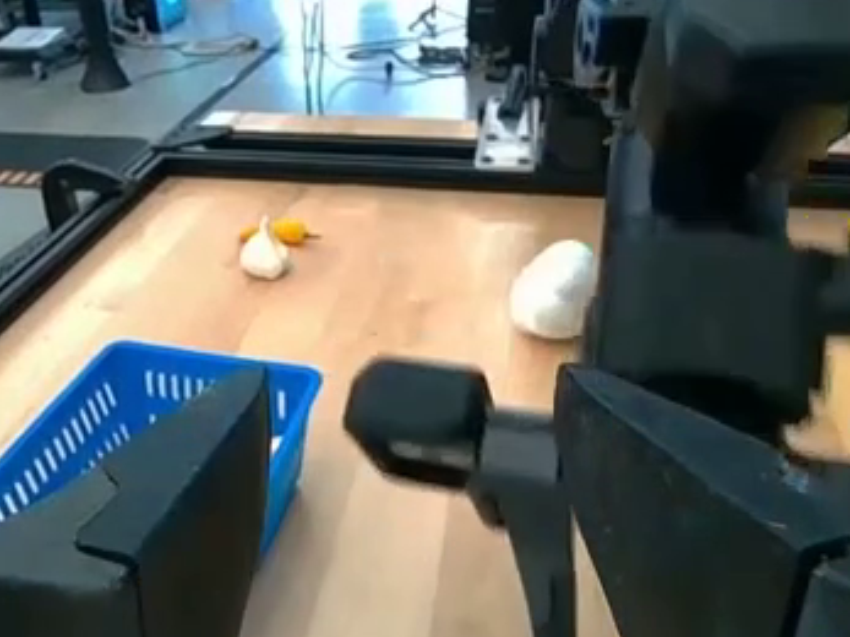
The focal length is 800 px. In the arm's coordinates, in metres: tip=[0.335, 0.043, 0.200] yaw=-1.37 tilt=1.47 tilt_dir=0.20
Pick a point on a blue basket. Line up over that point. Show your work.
Blue basket: at (77, 427)
Where the gripper would land: below the picture
Offset right in the picture ≈ -0.140 m
Offset up in the picture ≈ 0.207 m
Picture right, in the arm's axes = (cos(yaw), sin(yaw)) = (cos(-1.37), sin(-1.37)) = (0.199, -0.980)
Picture up, in the arm's axes = (-sin(yaw), cos(yaw)) = (0.980, 0.199)
Move = offset right × picture right + offset up × picture up = -0.140 × (0.199, -0.980) + 0.207 × (0.980, 0.199) = (0.175, 0.178) m
New position = tip + move = (0.335, 0.043) + (0.175, 0.178) = (0.510, 0.221) m
Distance to move = √(0.175² + 0.178²) = 0.250 m
Already lined up (within 0.02 m)? 0.250 ≥ 0.02, so no
